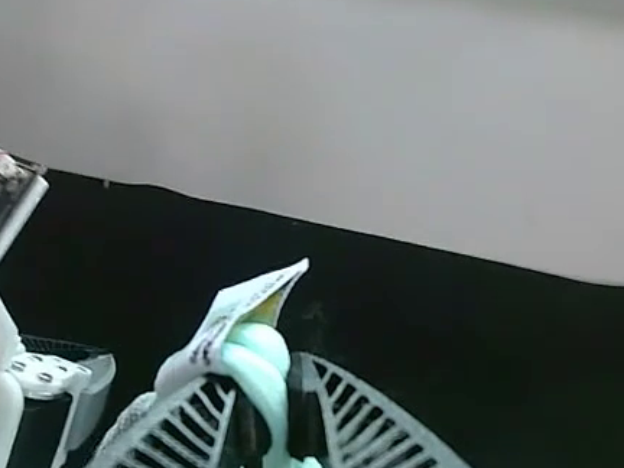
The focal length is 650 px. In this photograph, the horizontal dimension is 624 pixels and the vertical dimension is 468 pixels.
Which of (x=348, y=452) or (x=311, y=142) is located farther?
(x=311, y=142)

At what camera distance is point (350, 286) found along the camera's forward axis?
1.711 feet

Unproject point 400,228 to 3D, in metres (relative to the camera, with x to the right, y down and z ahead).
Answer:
(0.075, -0.004, 0.550)

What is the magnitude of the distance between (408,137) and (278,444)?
1.264 ft

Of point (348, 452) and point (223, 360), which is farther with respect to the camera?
point (223, 360)

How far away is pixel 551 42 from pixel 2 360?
13.90 inches

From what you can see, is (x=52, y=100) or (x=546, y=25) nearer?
(x=546, y=25)

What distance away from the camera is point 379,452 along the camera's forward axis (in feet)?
0.333

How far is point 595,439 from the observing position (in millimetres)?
418

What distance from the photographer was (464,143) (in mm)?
478

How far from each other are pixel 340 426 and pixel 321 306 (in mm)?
398

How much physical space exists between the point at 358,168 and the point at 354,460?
17.04 inches

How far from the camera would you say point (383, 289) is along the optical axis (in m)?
0.519

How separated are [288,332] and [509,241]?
0.628 feet

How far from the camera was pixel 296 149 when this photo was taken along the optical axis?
1.747ft

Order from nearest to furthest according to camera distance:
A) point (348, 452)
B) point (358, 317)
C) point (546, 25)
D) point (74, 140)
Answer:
point (348, 452) < point (546, 25) < point (358, 317) < point (74, 140)

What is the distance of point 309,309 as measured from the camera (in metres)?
0.506

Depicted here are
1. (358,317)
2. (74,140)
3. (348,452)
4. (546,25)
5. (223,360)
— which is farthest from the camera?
(74,140)

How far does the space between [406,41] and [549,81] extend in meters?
0.097

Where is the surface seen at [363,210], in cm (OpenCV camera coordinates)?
(4.3, -2.0, 55.1)

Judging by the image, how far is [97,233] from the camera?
0.576 meters

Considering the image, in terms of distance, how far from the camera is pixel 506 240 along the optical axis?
51.9cm

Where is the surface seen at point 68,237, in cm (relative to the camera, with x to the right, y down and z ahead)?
(-21.1, 0.3, 57.3)
